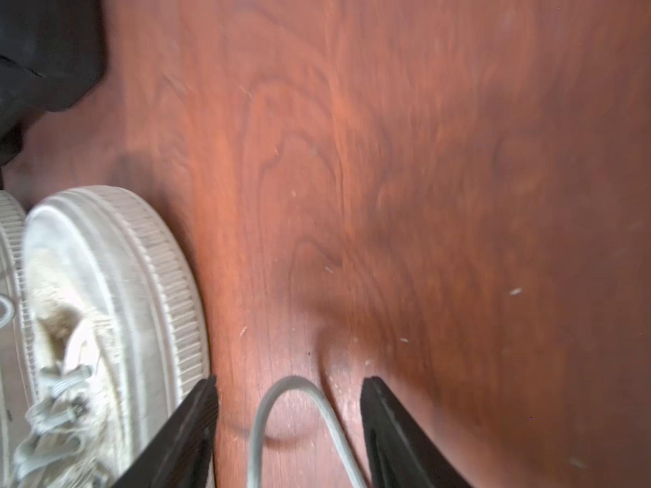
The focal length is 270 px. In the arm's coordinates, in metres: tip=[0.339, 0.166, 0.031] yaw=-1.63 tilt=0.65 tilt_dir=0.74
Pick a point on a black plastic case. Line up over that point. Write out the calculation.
Black plastic case: pixel (9, 58)
Going straight down, the gripper lands at: (319, 366)
Offset right in the image ≈ -0.171 m
Offset up in the image ≈ 0.144 m
Image right, in the arm's axes = (cos(yaw), sin(yaw)) = (cos(-1.63), sin(-1.63)) = (-0.059, -0.998)
Image up, in the arm's axes = (-sin(yaw), cos(yaw)) = (0.998, -0.059)
Move = offset right × image right + offset up × image up = -0.171 × (-0.059, -0.998) + 0.144 × (0.998, -0.059) = (0.154, 0.162) m
New position = tip + move = (0.339, 0.166) + (0.154, 0.162) = (0.493, 0.328) m
Distance to move = √(0.154² + 0.162²) = 0.224 m
Already lined up (within 0.02 m)? 0.224 ≥ 0.02, so no
